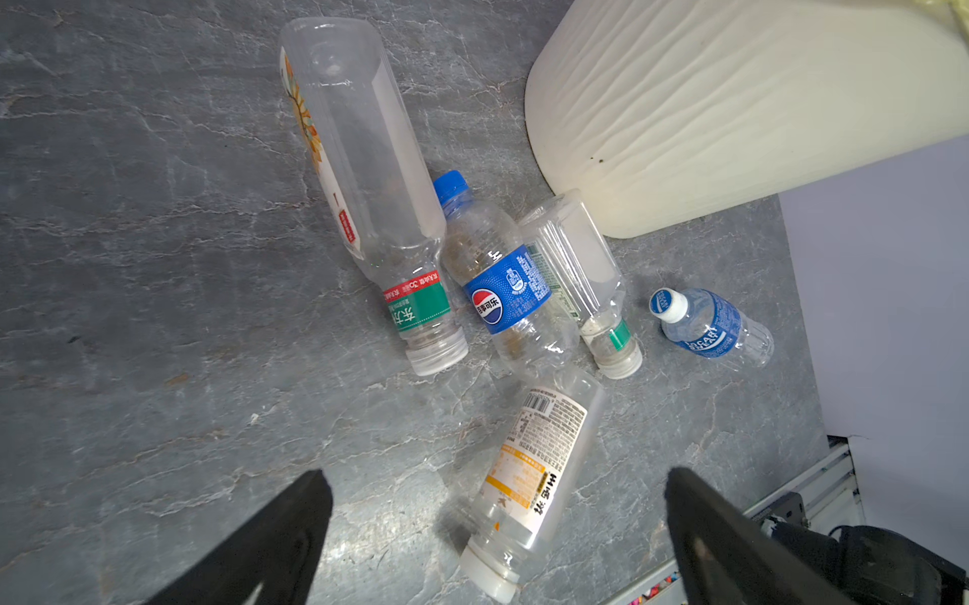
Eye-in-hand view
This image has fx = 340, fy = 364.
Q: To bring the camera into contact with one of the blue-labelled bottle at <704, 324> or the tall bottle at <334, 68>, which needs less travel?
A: the tall bottle
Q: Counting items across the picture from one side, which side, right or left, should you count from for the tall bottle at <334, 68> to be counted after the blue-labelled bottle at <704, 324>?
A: right
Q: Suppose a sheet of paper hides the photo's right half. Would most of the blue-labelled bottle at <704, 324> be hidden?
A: yes
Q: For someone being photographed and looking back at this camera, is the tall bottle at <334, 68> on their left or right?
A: right
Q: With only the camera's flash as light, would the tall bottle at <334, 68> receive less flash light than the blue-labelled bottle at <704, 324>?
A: no
